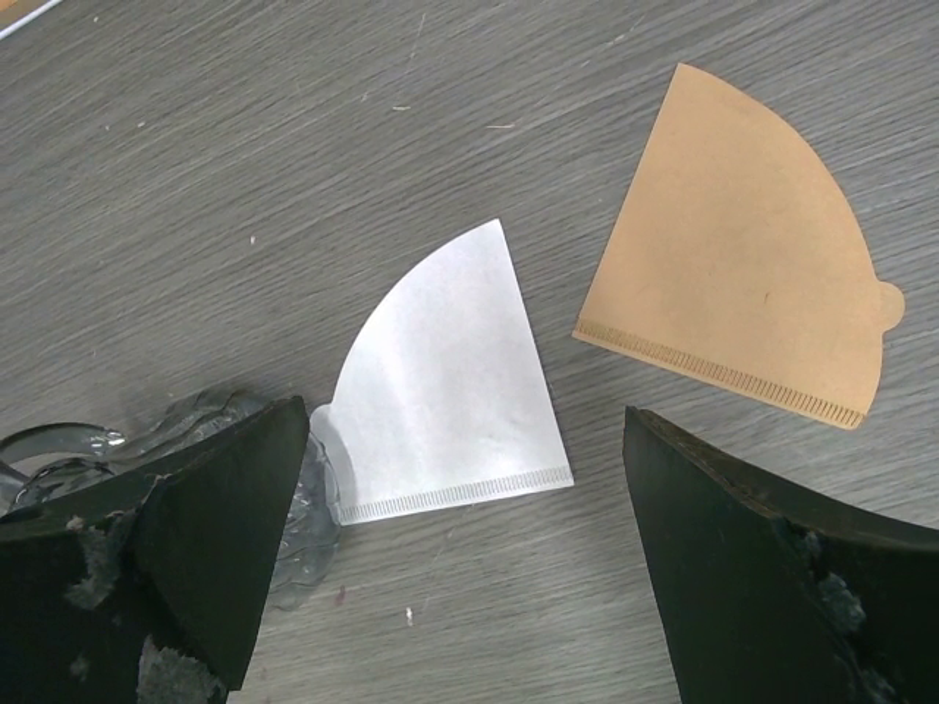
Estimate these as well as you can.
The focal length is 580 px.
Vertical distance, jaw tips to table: 10.2 cm.
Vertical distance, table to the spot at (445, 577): 0.0 cm.
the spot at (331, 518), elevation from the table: 2.0 cm.
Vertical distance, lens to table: 24.6 cm.
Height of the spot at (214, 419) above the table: 3.1 cm.
